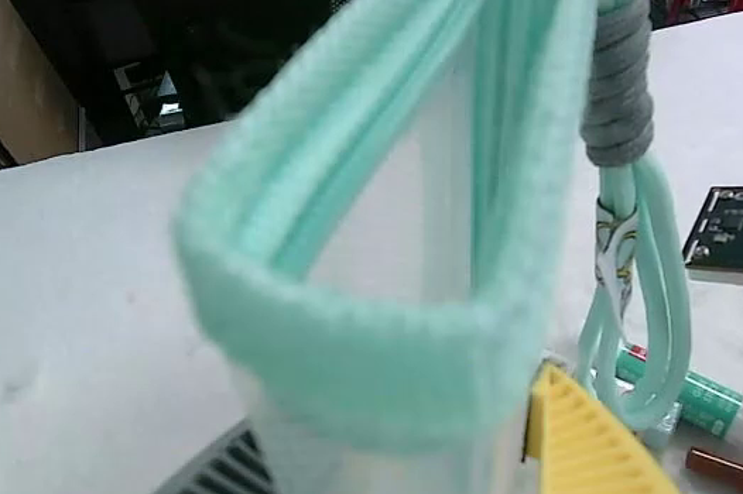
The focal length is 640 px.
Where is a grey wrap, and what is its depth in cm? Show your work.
Location: (617, 127)
Opposite edges: (617, 9), (617, 165)
Size in the image = 165 − 9 = 156 px
True size ≈ 3.5 cm
Distance = focal length × true size / size in the image = 640 × 3.5 / 156 = 14.4 cm
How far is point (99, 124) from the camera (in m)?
1.39
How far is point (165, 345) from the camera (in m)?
0.32
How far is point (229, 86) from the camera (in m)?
0.62
